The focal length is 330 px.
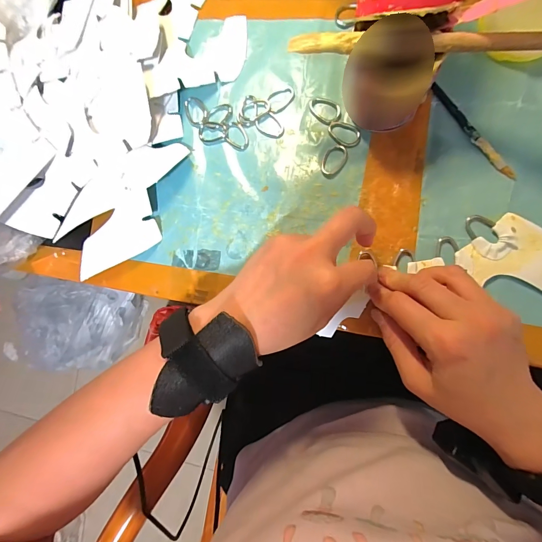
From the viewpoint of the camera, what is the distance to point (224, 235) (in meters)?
0.31

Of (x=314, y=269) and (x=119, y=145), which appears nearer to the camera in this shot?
(x=314, y=269)

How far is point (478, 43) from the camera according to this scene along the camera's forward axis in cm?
20.1

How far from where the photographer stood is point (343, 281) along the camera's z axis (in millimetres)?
210

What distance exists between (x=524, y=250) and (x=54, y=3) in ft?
1.62

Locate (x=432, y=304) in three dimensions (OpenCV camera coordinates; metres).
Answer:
(0.111, 0.023, 0.225)

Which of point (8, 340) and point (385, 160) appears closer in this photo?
point (385, 160)

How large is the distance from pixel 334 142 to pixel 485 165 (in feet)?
0.41

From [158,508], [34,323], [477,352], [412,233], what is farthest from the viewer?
[34,323]

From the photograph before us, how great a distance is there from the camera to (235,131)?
30.9cm

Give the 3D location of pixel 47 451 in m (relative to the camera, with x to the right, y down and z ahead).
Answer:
(-0.146, 0.118, 0.214)

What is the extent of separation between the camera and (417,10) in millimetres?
191

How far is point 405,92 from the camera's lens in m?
0.22

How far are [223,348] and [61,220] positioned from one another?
224 mm

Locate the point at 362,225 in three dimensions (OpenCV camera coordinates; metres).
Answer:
(0.063, -0.032, 0.226)

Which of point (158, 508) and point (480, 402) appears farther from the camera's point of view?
point (158, 508)

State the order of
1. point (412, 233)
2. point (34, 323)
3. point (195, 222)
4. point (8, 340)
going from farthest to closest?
point (8, 340)
point (34, 323)
point (195, 222)
point (412, 233)

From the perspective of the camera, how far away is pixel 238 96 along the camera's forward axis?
0.31m

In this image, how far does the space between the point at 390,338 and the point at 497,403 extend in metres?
0.08

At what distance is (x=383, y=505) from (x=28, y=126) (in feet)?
1.42

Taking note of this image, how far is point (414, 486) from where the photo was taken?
251mm

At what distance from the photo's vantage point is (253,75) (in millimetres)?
307

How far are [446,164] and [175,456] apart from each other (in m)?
0.40
